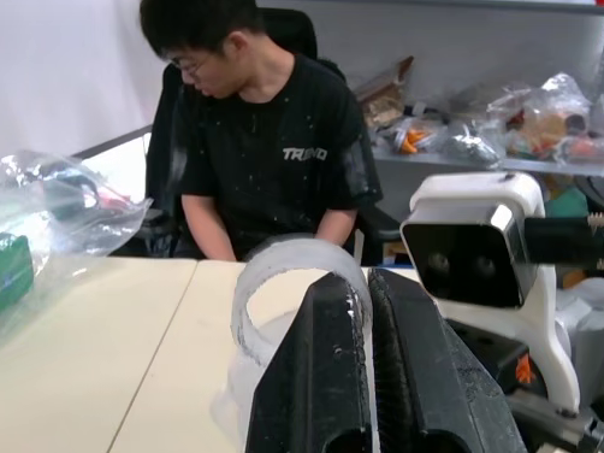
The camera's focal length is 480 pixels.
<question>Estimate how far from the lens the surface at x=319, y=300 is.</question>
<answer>about 82 mm</answer>
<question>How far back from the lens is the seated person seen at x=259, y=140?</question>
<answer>about 999 mm</answer>
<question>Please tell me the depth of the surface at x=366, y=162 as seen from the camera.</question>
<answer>about 1032 mm</answer>
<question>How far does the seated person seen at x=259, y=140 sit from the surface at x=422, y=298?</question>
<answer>about 944 mm</answer>
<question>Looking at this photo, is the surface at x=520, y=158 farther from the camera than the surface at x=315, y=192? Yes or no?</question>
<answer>yes</answer>
